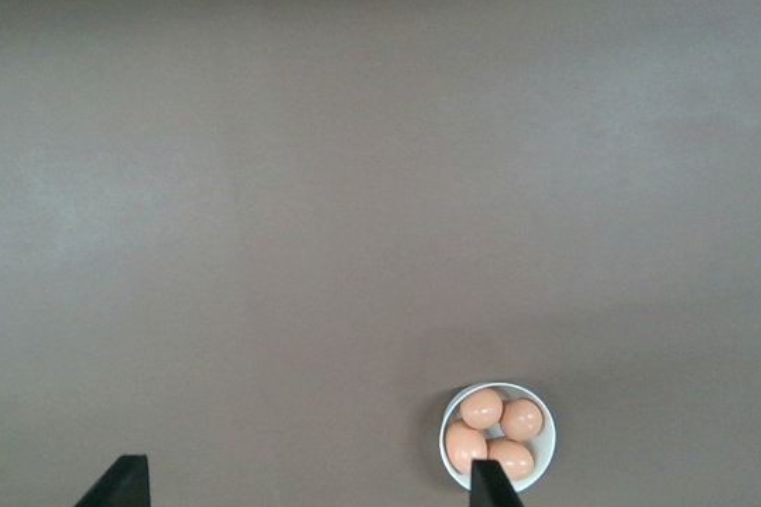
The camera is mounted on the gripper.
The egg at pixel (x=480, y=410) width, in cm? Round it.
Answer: 4 cm
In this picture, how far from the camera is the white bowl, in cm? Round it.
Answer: 56 cm
